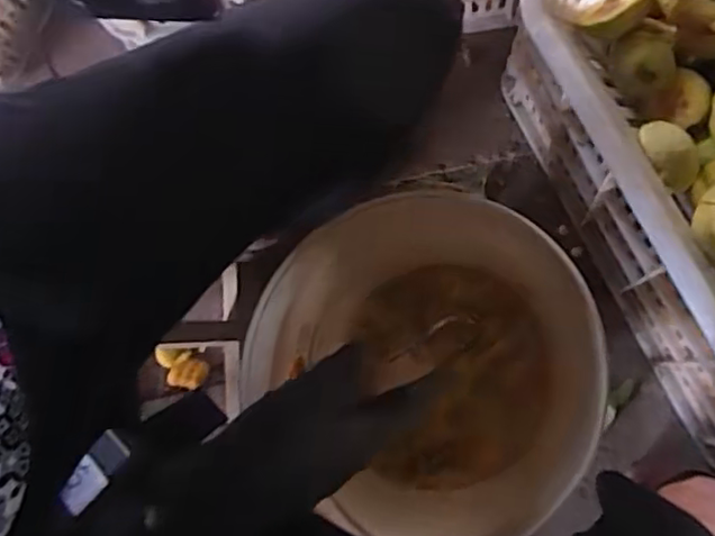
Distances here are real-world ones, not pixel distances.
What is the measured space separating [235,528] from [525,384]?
0.38 metres

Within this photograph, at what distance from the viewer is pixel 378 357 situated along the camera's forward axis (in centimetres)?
42.1

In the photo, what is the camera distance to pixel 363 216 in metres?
0.55

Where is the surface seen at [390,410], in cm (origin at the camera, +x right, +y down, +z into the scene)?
(2.3, 7.8, 41.6)

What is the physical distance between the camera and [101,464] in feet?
1.33

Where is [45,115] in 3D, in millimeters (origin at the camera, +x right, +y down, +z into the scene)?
(-190, -99, 449)

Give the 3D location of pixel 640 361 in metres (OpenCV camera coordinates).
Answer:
(0.313, 0.099, 0.743)

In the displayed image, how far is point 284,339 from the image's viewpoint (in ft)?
2.07

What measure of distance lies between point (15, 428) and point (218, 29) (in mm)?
246

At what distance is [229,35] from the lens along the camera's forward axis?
43.8 centimetres

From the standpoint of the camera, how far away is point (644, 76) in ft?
1.45

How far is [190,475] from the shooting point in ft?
1.28

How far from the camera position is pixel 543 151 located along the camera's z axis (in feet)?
2.46

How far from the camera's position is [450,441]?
0.72m
